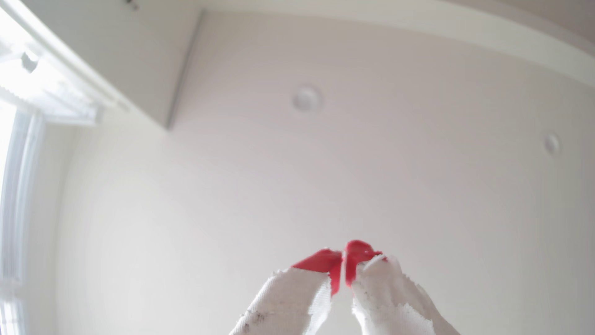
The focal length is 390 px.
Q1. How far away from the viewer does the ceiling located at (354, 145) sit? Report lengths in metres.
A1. About 0.979 m

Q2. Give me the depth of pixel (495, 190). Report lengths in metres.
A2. About 0.955 m

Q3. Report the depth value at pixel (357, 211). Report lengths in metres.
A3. About 0.964 m

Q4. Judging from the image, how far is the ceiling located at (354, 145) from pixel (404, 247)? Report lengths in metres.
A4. About 0.296 m

